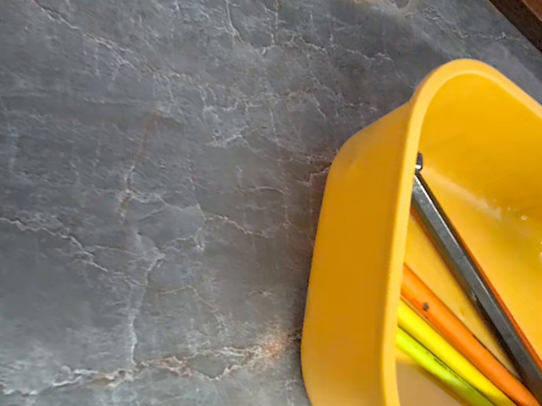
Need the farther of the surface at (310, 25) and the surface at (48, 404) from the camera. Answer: the surface at (310, 25)
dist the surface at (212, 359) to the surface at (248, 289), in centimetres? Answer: approximately 3.1 centimeters
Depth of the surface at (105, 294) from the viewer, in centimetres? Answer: approximately 17.0 centimeters
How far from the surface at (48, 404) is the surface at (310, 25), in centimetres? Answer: approximately 19.4 centimeters
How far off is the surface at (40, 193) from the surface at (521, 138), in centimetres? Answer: approximately 21.8 centimeters
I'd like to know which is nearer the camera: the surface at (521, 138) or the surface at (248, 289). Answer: the surface at (248, 289)
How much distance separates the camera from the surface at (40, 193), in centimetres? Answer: approximately 16.5 centimeters
